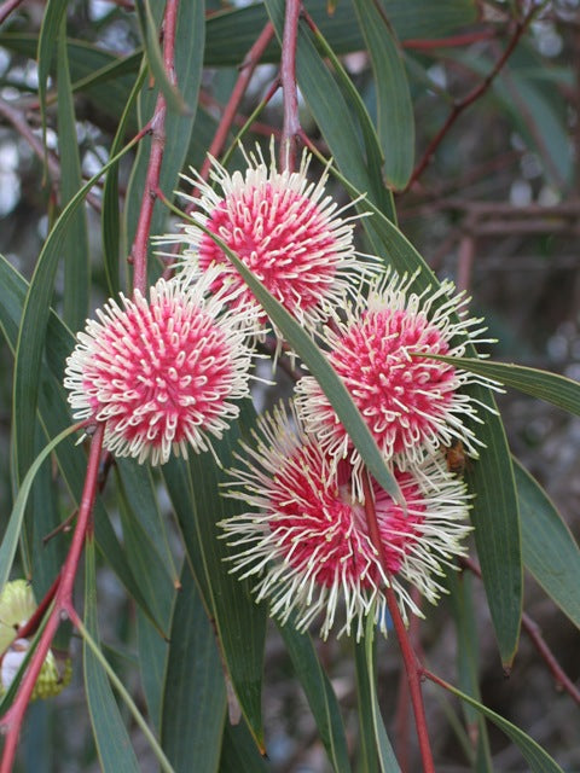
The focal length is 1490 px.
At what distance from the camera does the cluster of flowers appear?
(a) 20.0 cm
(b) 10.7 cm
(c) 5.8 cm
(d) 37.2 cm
(d) 37.2 cm
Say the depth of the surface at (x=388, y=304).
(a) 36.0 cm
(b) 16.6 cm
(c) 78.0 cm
(a) 36.0 cm
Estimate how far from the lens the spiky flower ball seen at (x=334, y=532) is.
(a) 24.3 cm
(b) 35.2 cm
(b) 35.2 cm
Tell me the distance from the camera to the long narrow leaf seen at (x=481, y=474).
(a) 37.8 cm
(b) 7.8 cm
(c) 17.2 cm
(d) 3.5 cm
(a) 37.8 cm
